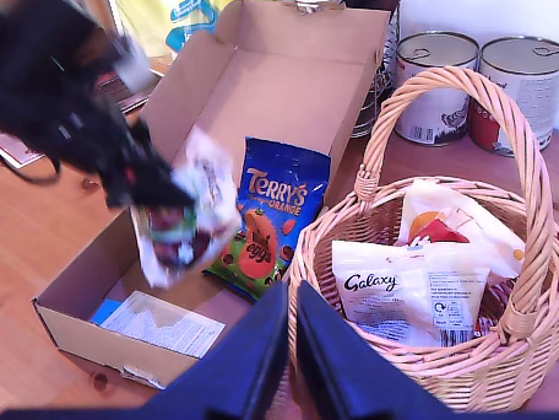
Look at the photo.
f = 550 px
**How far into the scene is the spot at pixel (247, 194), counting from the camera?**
Looks like 54.3 cm.

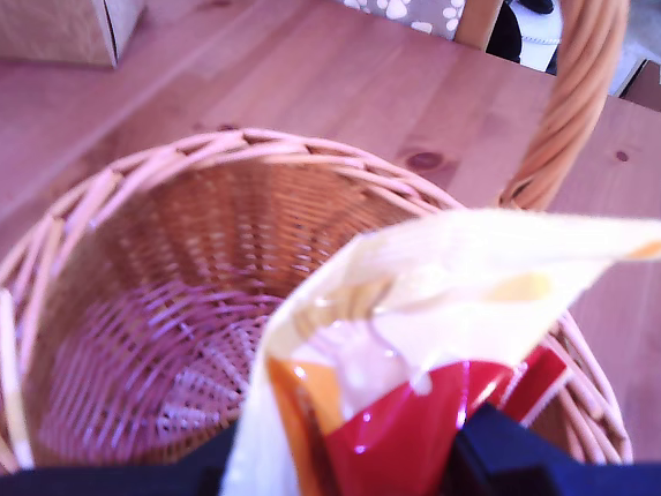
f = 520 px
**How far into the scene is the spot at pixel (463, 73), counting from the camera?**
Looks like 44.3 cm.

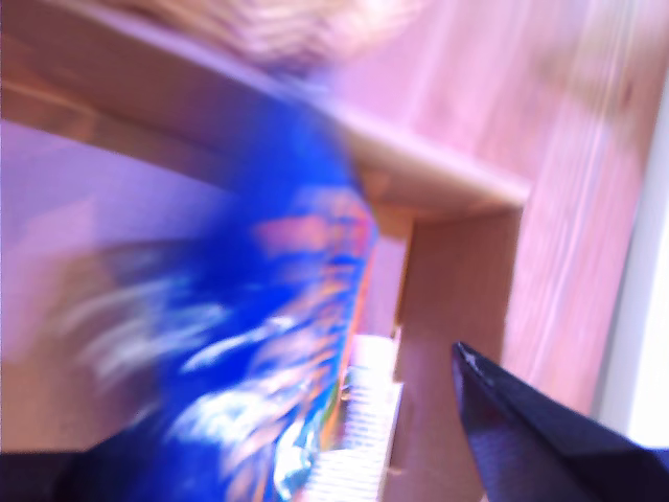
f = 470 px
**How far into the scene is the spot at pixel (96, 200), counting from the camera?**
Looks like 15.2 cm.

